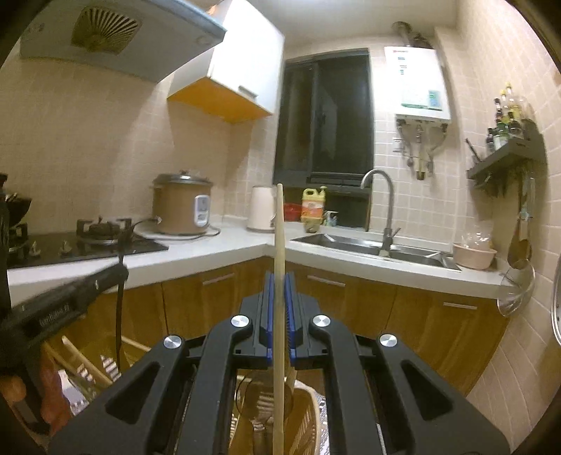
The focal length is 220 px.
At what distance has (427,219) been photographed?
1.01m

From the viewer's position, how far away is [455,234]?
3.002ft

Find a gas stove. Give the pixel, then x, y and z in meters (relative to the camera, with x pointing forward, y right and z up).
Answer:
[102,231], at (0.528, -0.581, -0.012)

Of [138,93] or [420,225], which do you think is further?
[420,225]

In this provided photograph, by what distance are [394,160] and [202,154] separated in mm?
1149

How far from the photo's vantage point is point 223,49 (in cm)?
73.6

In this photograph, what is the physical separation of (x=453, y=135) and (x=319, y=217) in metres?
1.02

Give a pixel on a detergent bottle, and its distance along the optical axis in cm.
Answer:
(312, 207), 139.4 cm

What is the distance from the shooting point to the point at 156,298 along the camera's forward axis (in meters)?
0.47

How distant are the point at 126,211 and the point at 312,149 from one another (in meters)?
1.21

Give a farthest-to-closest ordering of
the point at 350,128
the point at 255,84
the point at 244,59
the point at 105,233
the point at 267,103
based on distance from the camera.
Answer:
the point at 350,128 → the point at 267,103 → the point at 255,84 → the point at 244,59 → the point at 105,233

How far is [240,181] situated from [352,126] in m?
0.83

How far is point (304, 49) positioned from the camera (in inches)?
51.66

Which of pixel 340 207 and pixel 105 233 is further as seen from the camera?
pixel 340 207

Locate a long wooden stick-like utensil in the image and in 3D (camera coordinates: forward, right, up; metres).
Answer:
(279, 245), at (0.136, 0.000, -0.011)

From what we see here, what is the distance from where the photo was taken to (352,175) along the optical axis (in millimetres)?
1285

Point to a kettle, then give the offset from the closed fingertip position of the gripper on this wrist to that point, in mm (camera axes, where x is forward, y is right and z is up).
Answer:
[263,208], offset (953, -84, 133)

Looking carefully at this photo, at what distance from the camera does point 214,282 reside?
65.2 cm

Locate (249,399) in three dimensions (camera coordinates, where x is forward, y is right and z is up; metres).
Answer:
(0.111, -0.021, -0.118)

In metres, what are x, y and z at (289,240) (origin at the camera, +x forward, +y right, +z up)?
(0.915, 0.039, -0.055)

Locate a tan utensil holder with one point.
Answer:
(305, 417)

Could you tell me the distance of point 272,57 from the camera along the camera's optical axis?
1.05 m

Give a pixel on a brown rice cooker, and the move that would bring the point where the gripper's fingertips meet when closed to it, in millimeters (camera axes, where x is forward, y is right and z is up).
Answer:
[182, 207], offset (641, -375, 117)
